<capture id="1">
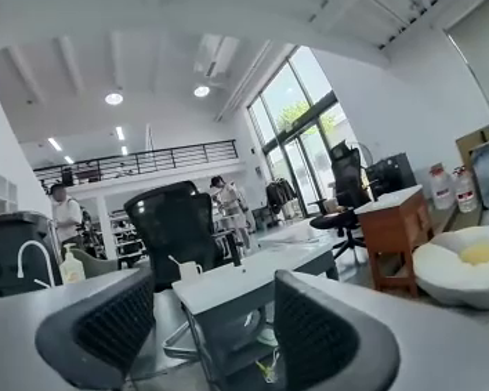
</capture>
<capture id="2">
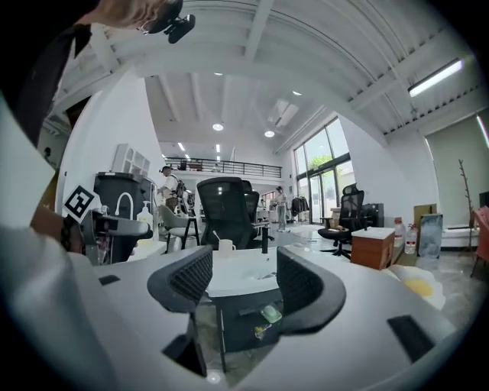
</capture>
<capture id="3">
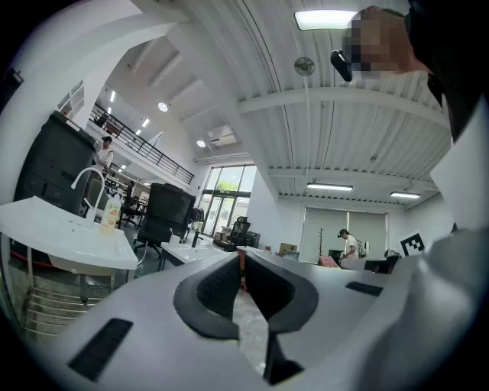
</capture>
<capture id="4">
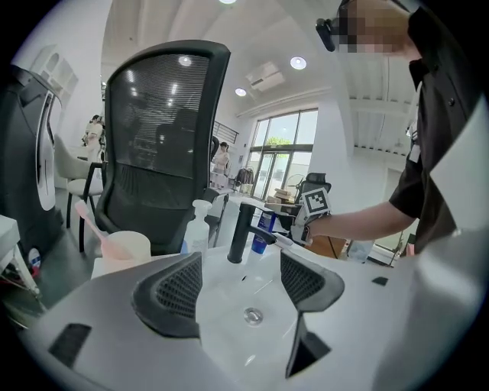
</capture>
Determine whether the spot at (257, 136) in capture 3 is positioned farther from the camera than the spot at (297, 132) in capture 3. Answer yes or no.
yes
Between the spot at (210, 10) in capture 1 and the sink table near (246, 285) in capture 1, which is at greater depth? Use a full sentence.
Seen from the camera, of the spot at (210, 10) in capture 1 and the sink table near (246, 285) in capture 1 the further one is the spot at (210, 10) in capture 1.
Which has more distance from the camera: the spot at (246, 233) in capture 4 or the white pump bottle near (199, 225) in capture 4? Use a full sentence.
Between the white pump bottle near (199, 225) in capture 4 and the spot at (246, 233) in capture 4, the greater distance from the camera belongs to the spot at (246, 233) in capture 4.
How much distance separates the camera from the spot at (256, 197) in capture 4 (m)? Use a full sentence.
The distance from the camera to the spot at (256, 197) in capture 4 is 5.32 metres.
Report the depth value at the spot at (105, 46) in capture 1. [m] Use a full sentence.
The spot at (105, 46) in capture 1 lies at roughly 4.10 metres from the camera.
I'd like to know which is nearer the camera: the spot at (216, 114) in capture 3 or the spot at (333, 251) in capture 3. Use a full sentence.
For the spot at (216, 114) in capture 3 versus the spot at (333, 251) in capture 3, closer to the camera is the spot at (333, 251) in capture 3.
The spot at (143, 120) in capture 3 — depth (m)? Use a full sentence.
Relative to the camera, the spot at (143, 120) in capture 3 sits at a depth of 4.13 metres.
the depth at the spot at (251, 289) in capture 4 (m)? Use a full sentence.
The spot at (251, 289) in capture 4 appears at a camera distance of 0.23 metres.
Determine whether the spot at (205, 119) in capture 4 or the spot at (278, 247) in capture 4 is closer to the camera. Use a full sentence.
The spot at (205, 119) in capture 4 and the spot at (278, 247) in capture 4 differ in depth, and the closer of them is the spot at (205, 119) in capture 4.
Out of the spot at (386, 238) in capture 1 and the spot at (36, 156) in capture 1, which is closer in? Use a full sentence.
Between the spot at (36, 156) in capture 1 and the spot at (386, 238) in capture 1, the nearer to the camera turns out to be the spot at (386, 238) in capture 1.
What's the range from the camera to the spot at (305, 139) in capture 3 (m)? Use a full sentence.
Relative to the camera, the spot at (305, 139) in capture 3 sits at a depth of 1.85 metres.
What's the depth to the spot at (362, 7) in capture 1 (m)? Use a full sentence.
Seen from the camera, the spot at (362, 7) in capture 1 lies at a depth of 1.84 metres.
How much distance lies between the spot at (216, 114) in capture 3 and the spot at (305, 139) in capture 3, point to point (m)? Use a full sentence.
Measured point to point, the spot at (216, 114) in capture 3 and the spot at (305, 139) in capture 3 are 4.52 metres apart.
